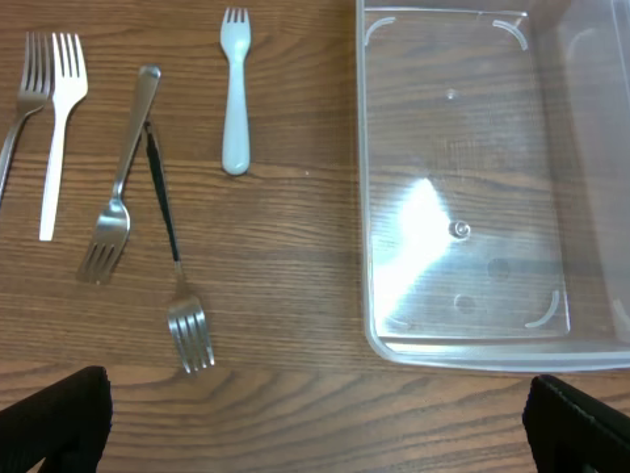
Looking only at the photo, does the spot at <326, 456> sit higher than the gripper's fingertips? No
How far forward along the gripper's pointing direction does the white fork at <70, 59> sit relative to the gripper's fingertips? Roughly 31.6 cm
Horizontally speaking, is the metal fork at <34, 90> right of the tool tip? No
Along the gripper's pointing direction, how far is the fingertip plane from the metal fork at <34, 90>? Roughly 29.6 cm
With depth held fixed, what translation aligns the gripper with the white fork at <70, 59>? 21.2 cm left, then 5.0 cm up
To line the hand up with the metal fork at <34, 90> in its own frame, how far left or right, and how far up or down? 23.6 cm left, then 2.8 cm up
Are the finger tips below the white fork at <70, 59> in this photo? Yes
